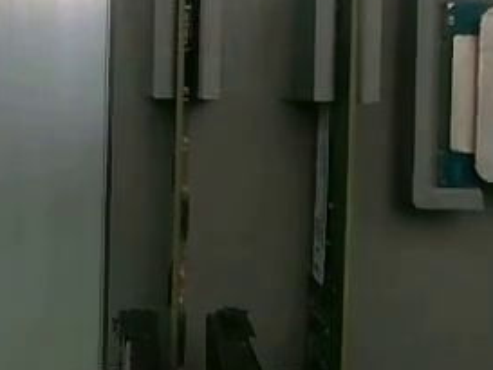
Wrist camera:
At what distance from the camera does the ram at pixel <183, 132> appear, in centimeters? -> It's about 17.2 centimeters away.
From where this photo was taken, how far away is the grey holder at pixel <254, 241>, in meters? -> It's about 0.188 meters away.
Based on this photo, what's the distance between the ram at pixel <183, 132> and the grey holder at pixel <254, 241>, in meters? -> Around 0.035 meters.
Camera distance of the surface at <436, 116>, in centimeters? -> 18.1 centimeters.
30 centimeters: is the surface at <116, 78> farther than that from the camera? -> No
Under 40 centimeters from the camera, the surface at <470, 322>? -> Yes
